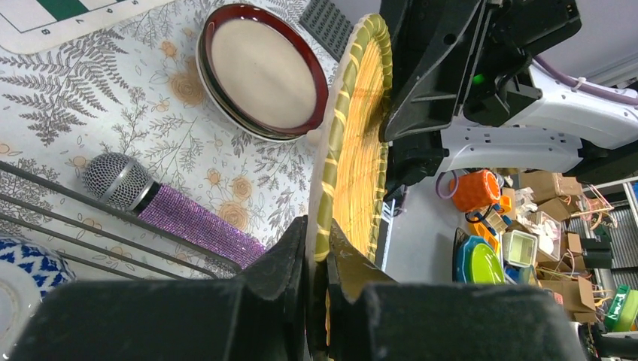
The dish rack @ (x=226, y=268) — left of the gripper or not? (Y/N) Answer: Y
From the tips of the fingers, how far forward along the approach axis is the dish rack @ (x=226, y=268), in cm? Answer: About 8.1 cm
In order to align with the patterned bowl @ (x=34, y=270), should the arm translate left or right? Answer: Left
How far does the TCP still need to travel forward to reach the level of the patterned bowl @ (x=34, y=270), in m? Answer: About 0.011 m
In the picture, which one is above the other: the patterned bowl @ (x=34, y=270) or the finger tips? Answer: The finger tips
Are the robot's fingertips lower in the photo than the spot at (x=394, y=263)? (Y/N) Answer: N
